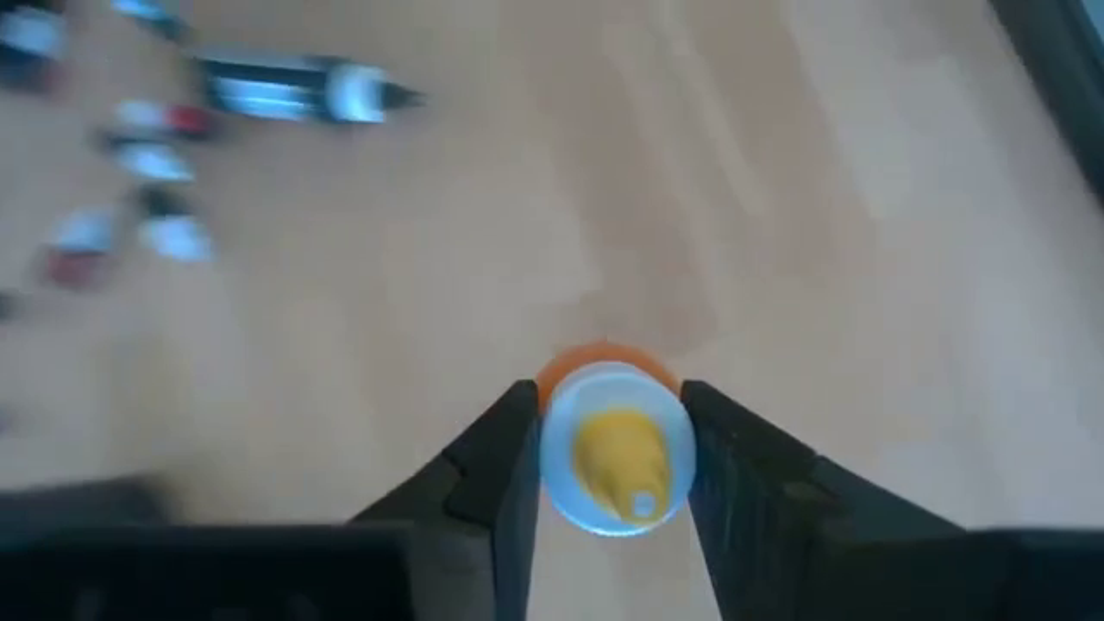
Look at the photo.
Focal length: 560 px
(1) Find the true width of the bottle at x=269, y=87. Answer in mm.
Solution: 32
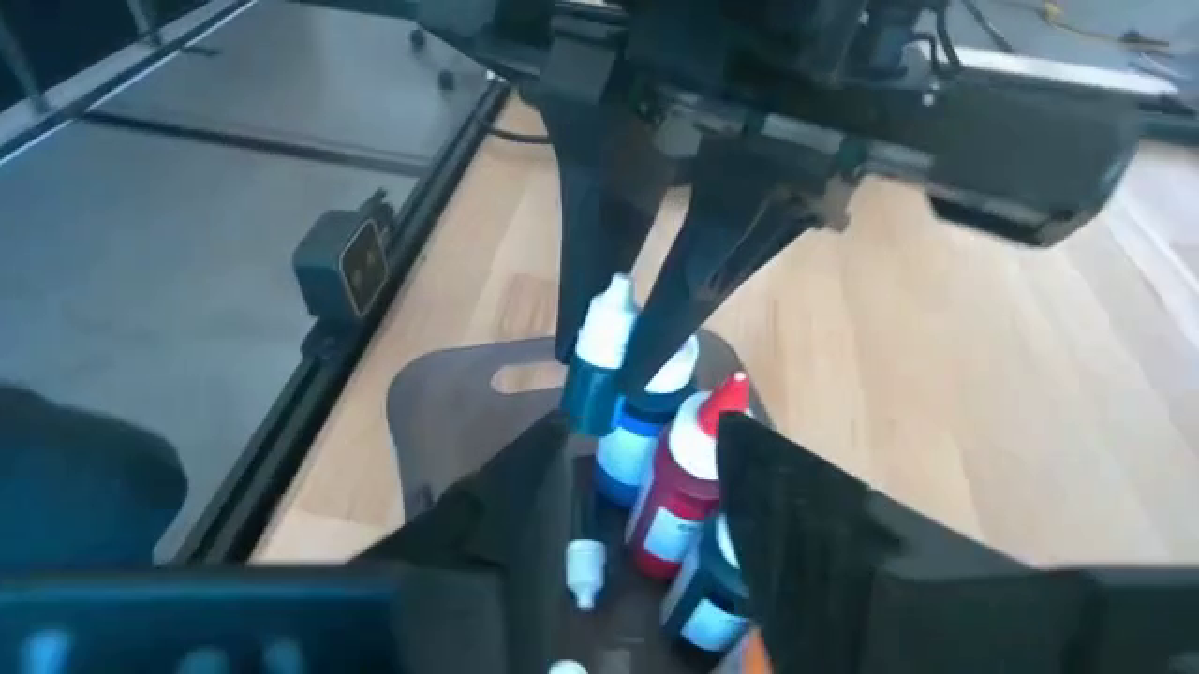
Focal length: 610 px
(2) Find the true width of the white cap at x=606, y=330. Answer in mm.
Solution: 13
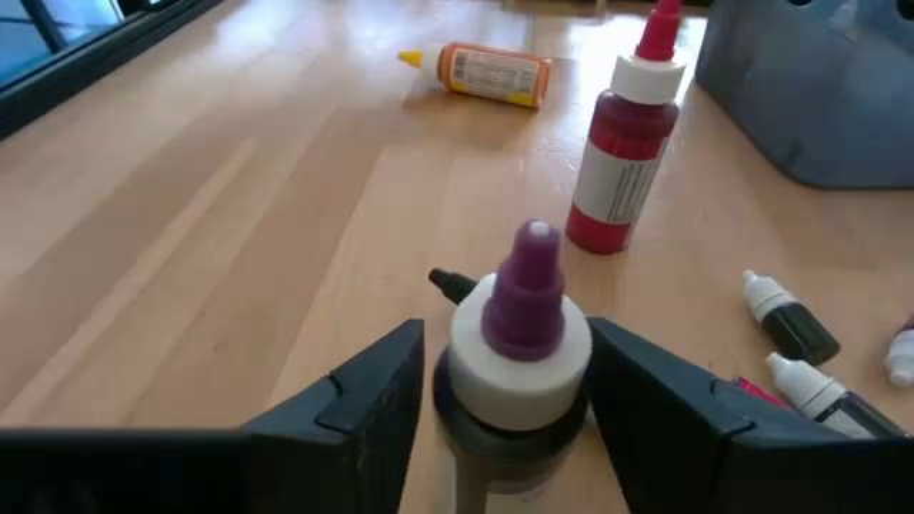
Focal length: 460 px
(3) Find the true width of the longer orange bottle. Answer in mm.
Solution: 35
